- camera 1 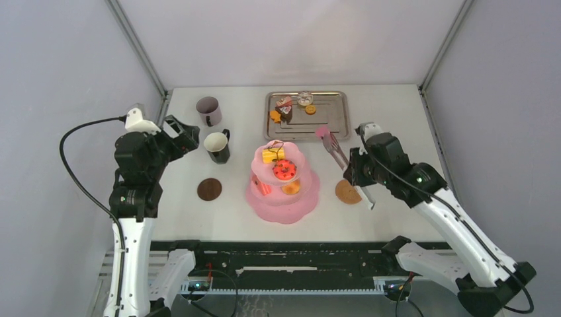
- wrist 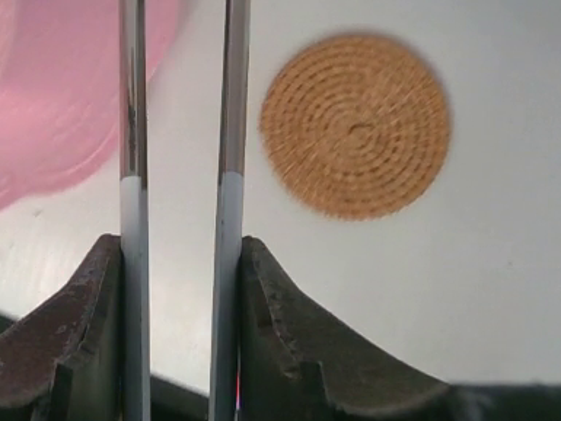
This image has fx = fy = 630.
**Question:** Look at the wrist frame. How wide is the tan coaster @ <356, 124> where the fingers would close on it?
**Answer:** 3.9 in or so.

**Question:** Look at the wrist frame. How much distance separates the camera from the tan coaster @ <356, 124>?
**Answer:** The tan coaster @ <356, 124> sits about 13.3 in away.

